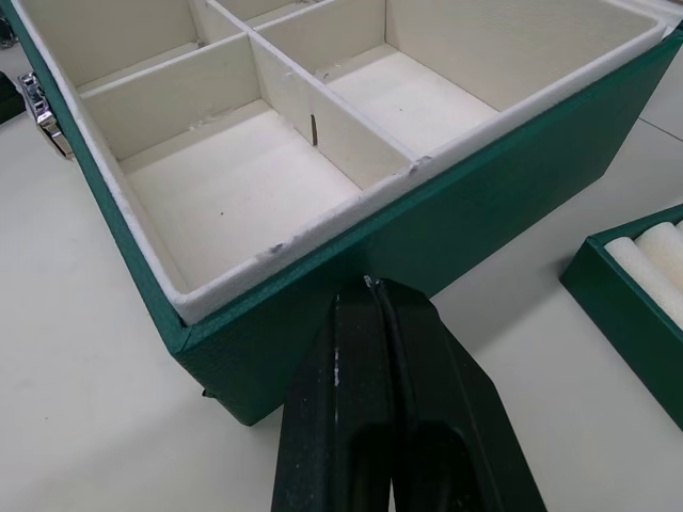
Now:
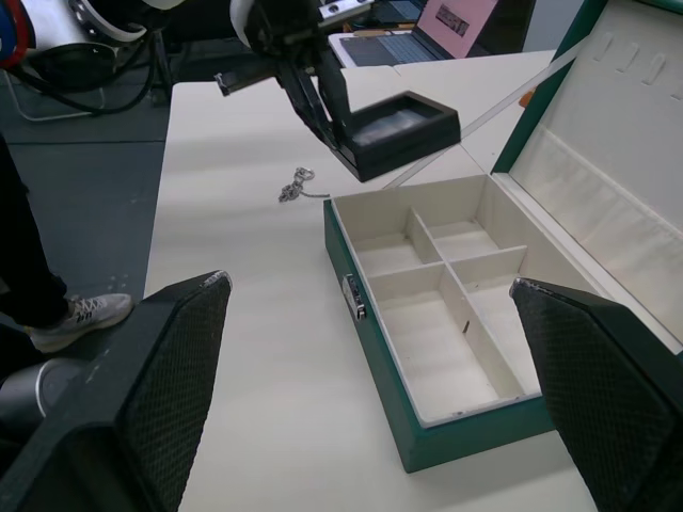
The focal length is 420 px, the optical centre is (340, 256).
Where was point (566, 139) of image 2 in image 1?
out of view
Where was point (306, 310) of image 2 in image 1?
[26, 201]
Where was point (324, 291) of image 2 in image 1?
[63, 161]
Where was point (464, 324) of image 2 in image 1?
[310, 125]
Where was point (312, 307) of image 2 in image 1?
[37, 193]
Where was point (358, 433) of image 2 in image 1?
[136, 386]
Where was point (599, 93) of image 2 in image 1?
out of view
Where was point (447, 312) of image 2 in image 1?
[282, 123]
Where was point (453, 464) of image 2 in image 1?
hidden
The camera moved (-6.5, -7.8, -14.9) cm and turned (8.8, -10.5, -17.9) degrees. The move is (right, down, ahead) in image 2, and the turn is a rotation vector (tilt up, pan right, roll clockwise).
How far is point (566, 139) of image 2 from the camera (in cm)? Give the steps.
In image 1: out of view, so can't triangulate
Depth by eye: about 35.0 cm
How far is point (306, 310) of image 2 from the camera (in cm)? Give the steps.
In image 1: (26, 201)
Lens distortion: small
With the camera's turn undone = (26, 201) rotated by (-8.8, 10.5, 17.9) degrees = (155, 196)
Disparity in x = 155 - 306 = -151 px
Pixels from centre = 155 - 340 = -185 px
Depth = (focal length * move right - pixels from centre * move ahead) / disparity = (420 * (-6.5) - (-185) * (-14.9)) / (-151) = (-2730 - 2756.5) / (-151) = -5486.5 / (-151) = 36.3 cm
